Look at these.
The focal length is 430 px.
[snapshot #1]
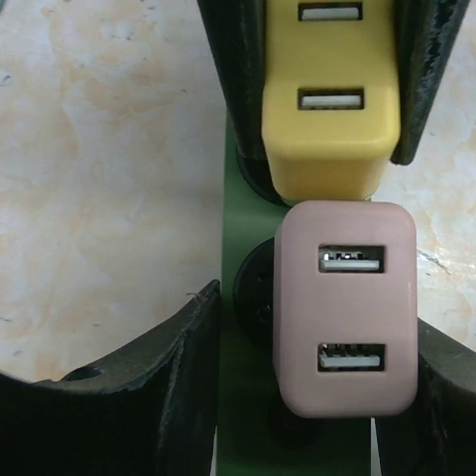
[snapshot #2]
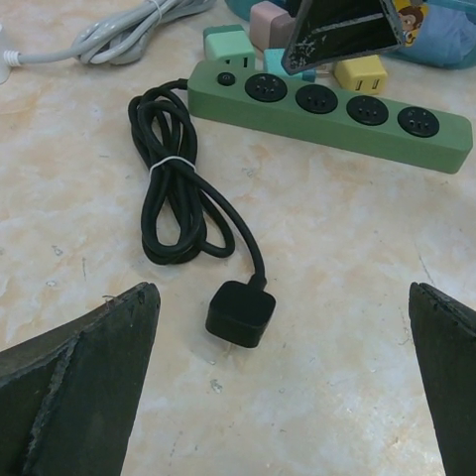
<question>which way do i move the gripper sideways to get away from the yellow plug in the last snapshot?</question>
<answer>left</answer>
